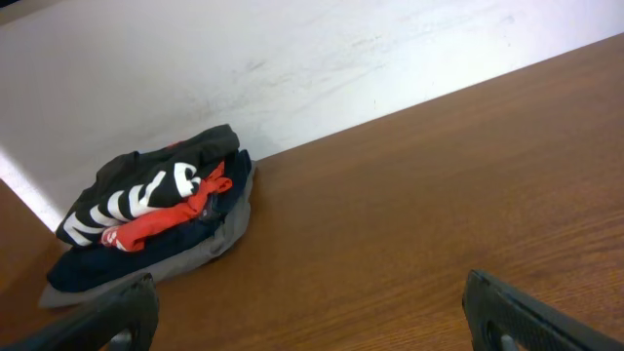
> Down or up: in the picture, where is the cloth at column 124, row 237 compared with the garment at column 146, row 181?
Down
> In this view, is the cloth at column 124, row 237 located to the left of the fingertips? Write 1 for yes and 0 for no.
1
> From the garment at column 146, row 181, is the gripper toward the right or left edge of the image?
Right
